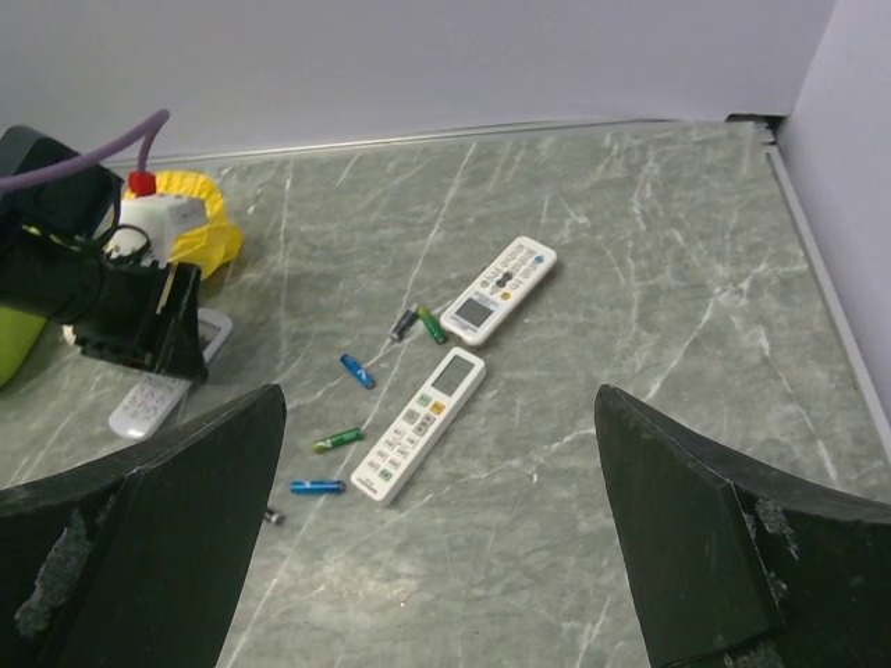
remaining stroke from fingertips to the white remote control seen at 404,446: 135mm.
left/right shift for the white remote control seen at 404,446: 38mm to the left.
